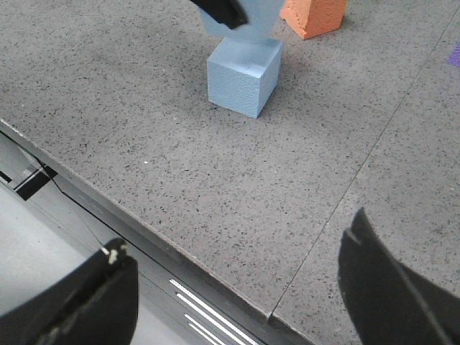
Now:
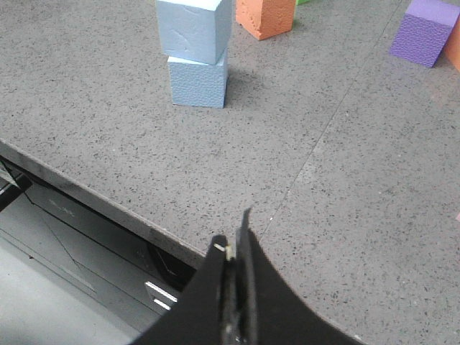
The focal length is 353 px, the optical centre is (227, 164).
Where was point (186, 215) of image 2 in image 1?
[217, 242]
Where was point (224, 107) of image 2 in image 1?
[262, 118]
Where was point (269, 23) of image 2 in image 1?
[316, 21]
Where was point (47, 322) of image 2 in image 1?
hidden
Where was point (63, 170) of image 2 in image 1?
[94, 182]
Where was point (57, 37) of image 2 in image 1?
[90, 27]
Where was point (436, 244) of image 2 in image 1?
out of view
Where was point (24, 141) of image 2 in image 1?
[55, 147]
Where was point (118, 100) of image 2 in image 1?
[151, 105]
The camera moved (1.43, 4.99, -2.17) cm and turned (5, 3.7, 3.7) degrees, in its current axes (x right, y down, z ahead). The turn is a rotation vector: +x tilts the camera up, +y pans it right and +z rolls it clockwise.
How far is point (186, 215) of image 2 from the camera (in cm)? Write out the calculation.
Match in image 1: (217, 242)
Lens distortion: small
Corrected for the turn = (217, 242) rotated by (-5, -3.7, -3.7) degrees = (200, 277)
Shift in y = 277 - 215 = 62 px
Pixels from centre = 277 - 164 = 113 px
Depth = (focal length * move down - pixels from centre * move ahead) / shift = (353 * 4.99 - 113 * (-2.17)) / 62 = (1761.47 - (-245.21)) / 62 = 2006.68 / 62 = 32.4 cm
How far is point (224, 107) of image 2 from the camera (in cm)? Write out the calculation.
Match in image 1: (262, 118)
Lens distortion: small
Corrected for the turn = (262, 118) rotated by (-5, -3.7, -3.7) degrees = (237, 148)
Shift in y = 148 - 107 = 41 px
Pixels from centre = 148 - 164 = -16 px
Depth = (focal length * move down - pixels from centre * move ahead) / shift = (353 * 4.99 - (-16) * (-2.17)) / 41 = (1761.47 - 34.72) / 41 = 1726.75 / 41 = 42.1 cm
